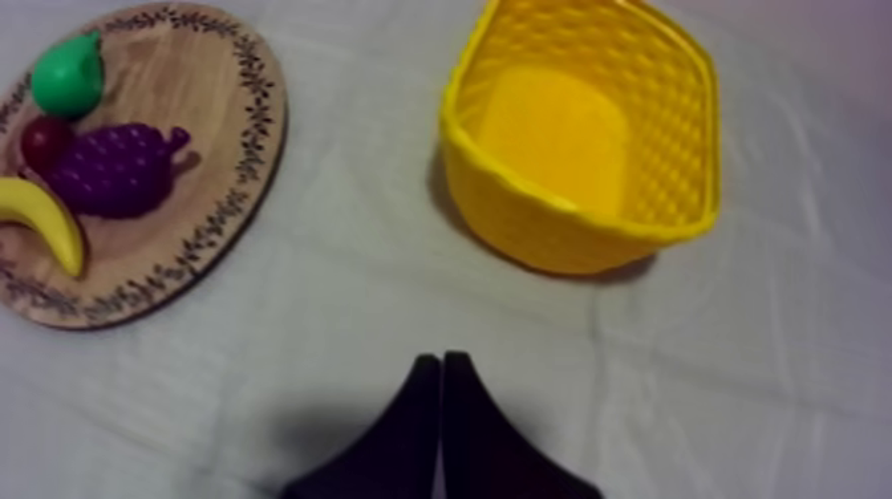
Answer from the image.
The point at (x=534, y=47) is 2.9 cm above the work surface.
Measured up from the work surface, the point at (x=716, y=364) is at 0.0 cm.
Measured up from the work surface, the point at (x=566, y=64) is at 1.7 cm.
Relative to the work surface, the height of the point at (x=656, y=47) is 7.8 cm.
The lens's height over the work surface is 33.2 cm.
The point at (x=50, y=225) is 3.1 cm above the work surface.
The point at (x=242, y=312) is 0.0 cm above the work surface.
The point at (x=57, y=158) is 2.7 cm above the work surface.
